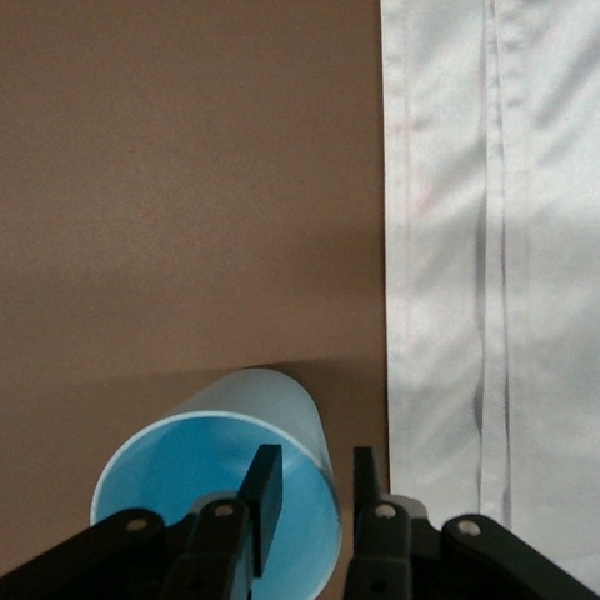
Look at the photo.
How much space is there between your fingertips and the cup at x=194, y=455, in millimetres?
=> 75 millimetres
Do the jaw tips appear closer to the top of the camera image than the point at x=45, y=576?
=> yes
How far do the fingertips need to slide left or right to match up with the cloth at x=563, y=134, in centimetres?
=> right by 10.4 centimetres
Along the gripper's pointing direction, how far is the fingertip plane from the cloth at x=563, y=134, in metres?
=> 0.057 metres
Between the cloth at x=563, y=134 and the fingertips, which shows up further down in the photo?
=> the fingertips
